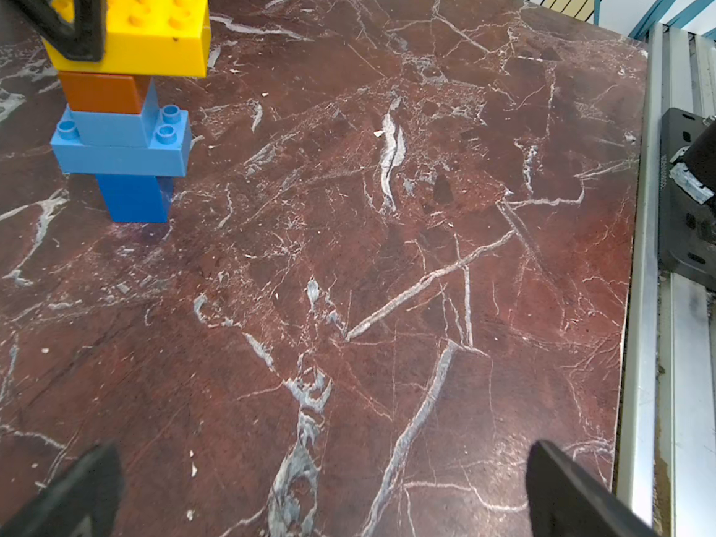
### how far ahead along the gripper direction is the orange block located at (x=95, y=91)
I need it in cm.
13.2 cm

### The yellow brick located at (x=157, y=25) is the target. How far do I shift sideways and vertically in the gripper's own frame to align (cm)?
6.6 cm left; 7.8 cm up

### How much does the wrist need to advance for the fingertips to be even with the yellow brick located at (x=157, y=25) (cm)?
12.3 cm

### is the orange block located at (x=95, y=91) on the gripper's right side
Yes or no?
no

